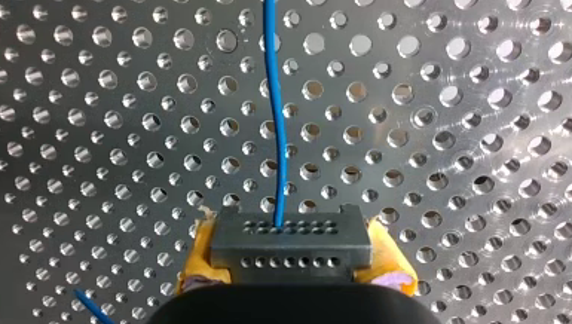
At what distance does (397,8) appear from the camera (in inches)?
7.44

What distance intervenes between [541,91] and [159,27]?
169mm

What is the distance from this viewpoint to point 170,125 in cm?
22.4

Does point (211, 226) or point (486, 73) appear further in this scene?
point (486, 73)

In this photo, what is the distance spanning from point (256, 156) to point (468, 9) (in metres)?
0.113

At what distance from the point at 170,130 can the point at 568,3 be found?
0.594 feet

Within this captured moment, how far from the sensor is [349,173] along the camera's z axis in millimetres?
221

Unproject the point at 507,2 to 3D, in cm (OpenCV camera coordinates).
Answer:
(8.8, -6.4, 18.2)

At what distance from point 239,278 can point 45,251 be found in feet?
0.648

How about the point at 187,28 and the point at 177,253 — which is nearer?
the point at 187,28

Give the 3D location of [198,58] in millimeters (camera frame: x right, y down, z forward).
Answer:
(-41, -48, 210)

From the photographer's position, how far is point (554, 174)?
203 millimetres

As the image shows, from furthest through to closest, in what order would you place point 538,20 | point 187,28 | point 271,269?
point 187,28, point 538,20, point 271,269

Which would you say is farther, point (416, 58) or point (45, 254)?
point (45, 254)

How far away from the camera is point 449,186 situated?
8.34 inches

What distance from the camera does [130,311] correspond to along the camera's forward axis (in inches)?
10.69

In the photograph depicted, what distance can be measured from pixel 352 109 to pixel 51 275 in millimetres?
208

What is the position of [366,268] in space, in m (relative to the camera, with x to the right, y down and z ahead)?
(0.021, 0.028, 0.117)

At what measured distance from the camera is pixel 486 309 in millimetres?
232

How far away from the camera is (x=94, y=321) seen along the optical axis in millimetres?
281

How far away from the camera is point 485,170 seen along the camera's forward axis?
20.6 cm

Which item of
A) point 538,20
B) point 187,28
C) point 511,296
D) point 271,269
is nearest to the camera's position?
point 271,269

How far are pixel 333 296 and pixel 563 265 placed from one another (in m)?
0.189
